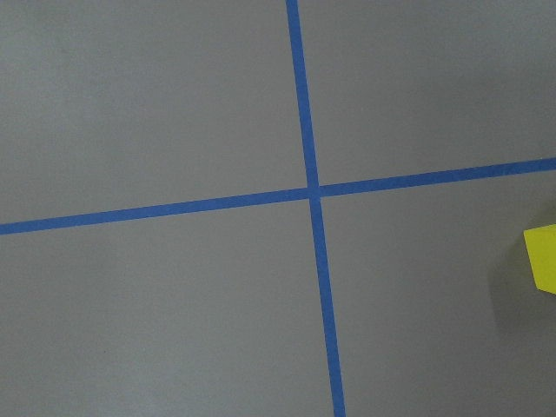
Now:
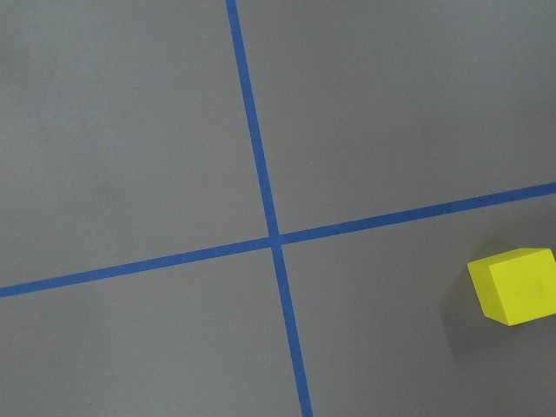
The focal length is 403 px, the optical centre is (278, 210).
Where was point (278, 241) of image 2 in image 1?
[317, 192]
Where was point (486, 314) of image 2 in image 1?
[539, 288]
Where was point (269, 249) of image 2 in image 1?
[307, 201]
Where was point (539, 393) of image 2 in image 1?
out of view
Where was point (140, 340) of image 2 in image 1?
[160, 289]
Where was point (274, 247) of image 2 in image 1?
[313, 198]
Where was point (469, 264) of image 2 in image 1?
[526, 232]
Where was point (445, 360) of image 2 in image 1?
[488, 332]
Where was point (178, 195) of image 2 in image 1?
[210, 135]
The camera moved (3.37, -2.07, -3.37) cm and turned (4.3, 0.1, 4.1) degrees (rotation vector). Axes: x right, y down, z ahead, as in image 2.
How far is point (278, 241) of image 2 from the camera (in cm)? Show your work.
Match in image 1: (317, 192)
Lens distortion: small
Without the rotation = (317, 192) rotated by (-4.3, -0.1, -4.1) degrees = (316, 220)
Disparity in x = 316 − 278 = 38 px
Pixels from centre = 316 − 278 = 38 px
Depth = (focal length × move right − pixels from centre × move ahead) ÷ disparity = (403 × 3.37 − 38 × (-3.37)) ÷ 38 = (1358.11 − (-128.06)) ÷ 38 = 1486.17 ÷ 38 = 39.1 cm
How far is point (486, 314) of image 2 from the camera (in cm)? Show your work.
Match in image 1: (539, 288)
Lens distortion: small
Without the rotation = (539, 288) rotated by (-4.3, -0.1, -4.1) degrees = (548, 300)
Disparity in x = 548 − 486 = 62 px
Pixels from centre = 548 − 278 = 270 px
Depth = (focal length × move right − pixels from centre × move ahead) ÷ disparity = (403 × 3.37 − 270 × (-3.37)) ÷ 62 = (1358.11 − (-909.9)) ÷ 62 = 2268.01 ÷ 62 = 36.6 cm
